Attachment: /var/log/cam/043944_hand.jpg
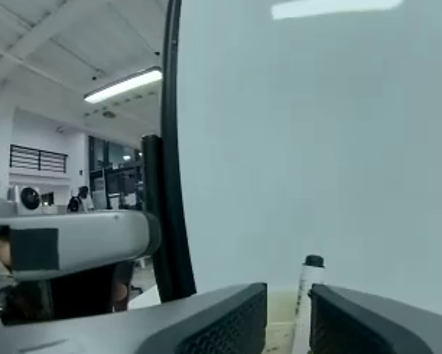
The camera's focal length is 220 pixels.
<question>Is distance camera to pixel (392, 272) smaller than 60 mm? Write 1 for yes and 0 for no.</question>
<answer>0</answer>
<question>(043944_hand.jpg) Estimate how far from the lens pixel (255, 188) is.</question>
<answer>That's 195 mm.</answer>
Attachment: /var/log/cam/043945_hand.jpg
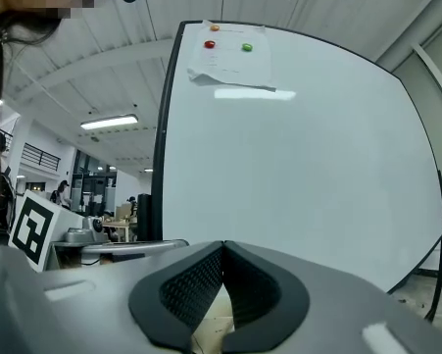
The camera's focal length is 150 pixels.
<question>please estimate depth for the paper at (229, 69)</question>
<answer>Somewhere near 284 mm.</answer>
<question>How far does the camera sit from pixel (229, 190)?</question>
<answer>Close to 237 mm.</answer>
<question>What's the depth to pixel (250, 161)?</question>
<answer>Close to 247 mm.</answer>
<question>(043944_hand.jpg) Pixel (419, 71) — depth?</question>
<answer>It's 144 mm away.</answer>
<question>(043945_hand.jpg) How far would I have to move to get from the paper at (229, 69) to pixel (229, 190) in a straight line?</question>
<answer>I'd say 264 mm.</answer>
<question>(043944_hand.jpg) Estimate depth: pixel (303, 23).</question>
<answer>The depth is 187 mm.</answer>
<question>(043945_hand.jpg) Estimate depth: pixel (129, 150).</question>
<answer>Looks like 3051 mm.</answer>
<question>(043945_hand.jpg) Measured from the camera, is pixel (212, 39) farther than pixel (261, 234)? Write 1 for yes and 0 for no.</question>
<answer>1</answer>
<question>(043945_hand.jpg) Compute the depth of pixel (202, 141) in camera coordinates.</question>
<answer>Approximately 249 mm.</answer>
